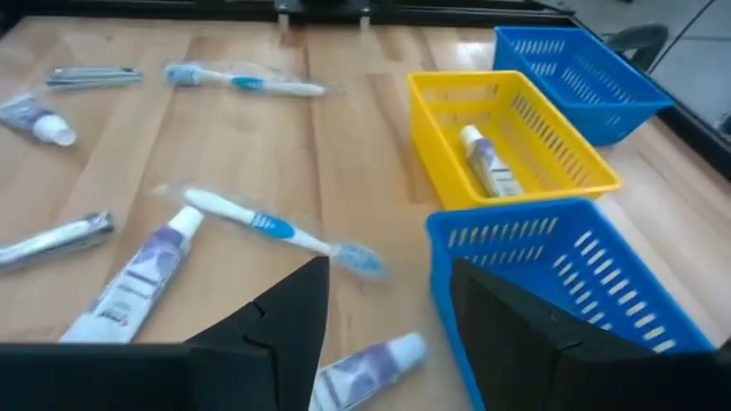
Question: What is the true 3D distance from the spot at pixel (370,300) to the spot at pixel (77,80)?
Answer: 356 mm.

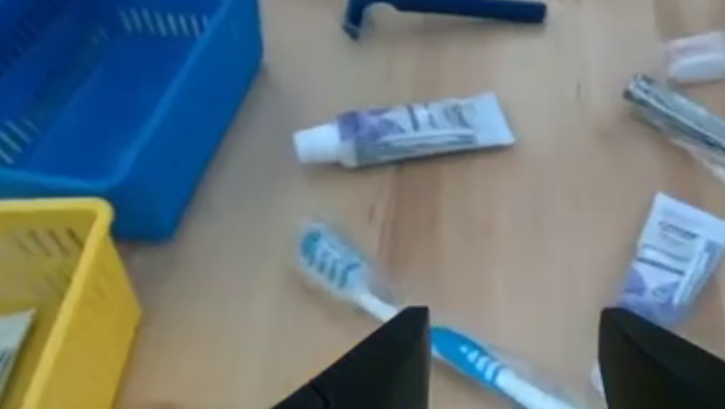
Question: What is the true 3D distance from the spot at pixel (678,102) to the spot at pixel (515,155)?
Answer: 84 mm.

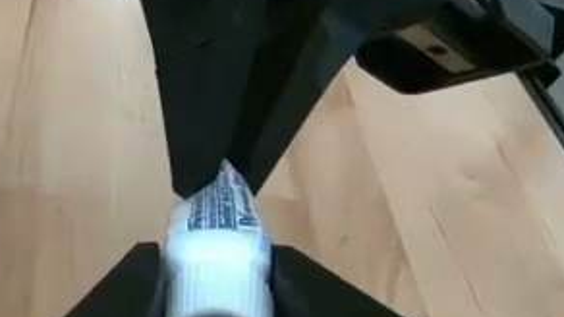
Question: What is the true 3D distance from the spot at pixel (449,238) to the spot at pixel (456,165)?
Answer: 61 mm.

